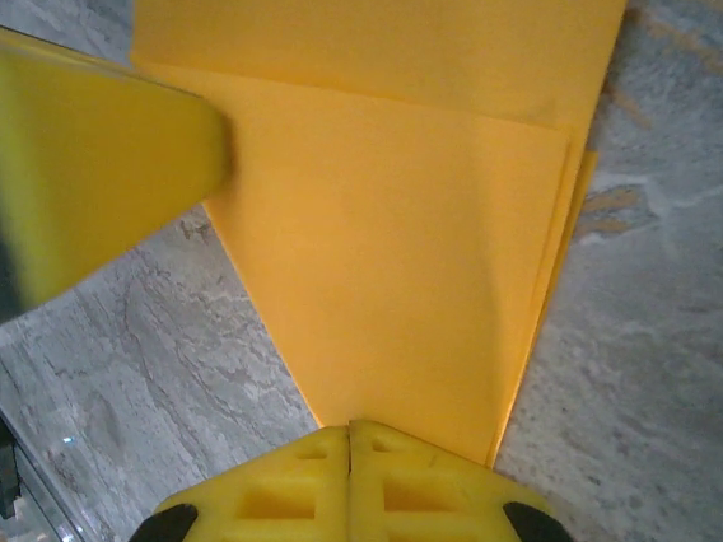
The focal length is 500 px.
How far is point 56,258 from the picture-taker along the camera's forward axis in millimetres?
68

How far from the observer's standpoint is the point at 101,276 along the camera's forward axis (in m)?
0.157

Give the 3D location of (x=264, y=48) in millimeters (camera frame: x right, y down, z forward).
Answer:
(-17, -38, 84)

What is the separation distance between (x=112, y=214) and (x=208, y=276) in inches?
1.78

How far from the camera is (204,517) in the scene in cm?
6.1

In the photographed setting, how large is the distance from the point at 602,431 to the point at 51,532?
0.324m

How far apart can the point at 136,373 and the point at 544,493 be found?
0.127 meters

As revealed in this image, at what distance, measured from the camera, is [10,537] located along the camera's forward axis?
1.158ft

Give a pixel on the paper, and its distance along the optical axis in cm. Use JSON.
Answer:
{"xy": [407, 210], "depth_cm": 7.3}

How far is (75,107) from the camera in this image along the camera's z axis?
0.215ft

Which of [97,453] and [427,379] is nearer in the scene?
[427,379]

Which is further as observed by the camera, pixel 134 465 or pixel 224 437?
pixel 134 465

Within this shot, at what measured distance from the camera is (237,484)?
0.070 meters

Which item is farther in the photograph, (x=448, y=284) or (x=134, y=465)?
(x=134, y=465)

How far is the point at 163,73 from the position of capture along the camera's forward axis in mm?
104

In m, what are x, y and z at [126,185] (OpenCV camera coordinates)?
(-0.036, -0.013, 0.074)

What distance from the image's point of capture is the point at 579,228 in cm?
6.2
